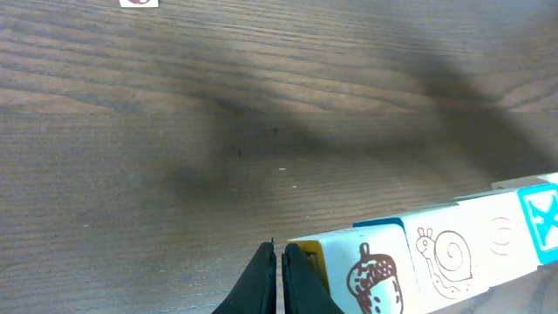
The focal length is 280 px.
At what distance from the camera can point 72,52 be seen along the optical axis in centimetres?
22.2

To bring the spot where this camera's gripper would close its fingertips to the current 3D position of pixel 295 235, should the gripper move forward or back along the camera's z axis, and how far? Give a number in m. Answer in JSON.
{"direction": "forward", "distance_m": 0.131}

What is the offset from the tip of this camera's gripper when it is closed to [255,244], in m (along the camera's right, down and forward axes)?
(-0.019, 0.032, 0.120)

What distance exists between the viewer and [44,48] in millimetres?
217

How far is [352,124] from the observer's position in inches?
10.85

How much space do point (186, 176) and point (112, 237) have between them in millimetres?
64

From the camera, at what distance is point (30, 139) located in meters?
0.195

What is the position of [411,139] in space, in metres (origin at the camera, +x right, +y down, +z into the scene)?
(0.134, -0.018, 0.290)

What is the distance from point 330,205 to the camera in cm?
24.3

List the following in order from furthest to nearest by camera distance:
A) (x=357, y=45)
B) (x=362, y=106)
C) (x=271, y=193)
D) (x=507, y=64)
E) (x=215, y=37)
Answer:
(x=507, y=64), (x=357, y=45), (x=362, y=106), (x=215, y=37), (x=271, y=193)

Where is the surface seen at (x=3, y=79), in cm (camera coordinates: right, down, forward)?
(-20.0, -5.6, 20.2)

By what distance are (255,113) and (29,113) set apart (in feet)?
0.540

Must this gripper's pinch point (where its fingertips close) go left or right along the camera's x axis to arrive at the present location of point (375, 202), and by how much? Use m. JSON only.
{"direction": "right", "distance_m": 0.086}

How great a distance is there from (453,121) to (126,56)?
33.5cm

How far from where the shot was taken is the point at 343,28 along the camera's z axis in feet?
1.025

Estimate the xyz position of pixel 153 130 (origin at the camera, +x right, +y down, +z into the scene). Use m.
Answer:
(-0.101, -0.022, 0.221)

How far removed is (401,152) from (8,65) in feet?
1.097

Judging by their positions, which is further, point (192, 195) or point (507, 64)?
point (507, 64)

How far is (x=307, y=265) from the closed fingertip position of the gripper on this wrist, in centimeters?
2.2

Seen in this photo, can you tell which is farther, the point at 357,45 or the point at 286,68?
the point at 357,45

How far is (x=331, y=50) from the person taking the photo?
11.71 inches

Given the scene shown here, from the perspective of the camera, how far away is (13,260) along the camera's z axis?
17.3 cm

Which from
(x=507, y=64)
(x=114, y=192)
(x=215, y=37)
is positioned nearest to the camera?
(x=114, y=192)

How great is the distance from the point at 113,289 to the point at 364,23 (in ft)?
1.134

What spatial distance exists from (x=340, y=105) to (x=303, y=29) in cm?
9.2

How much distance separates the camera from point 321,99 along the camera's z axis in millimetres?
274

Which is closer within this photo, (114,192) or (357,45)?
(114,192)
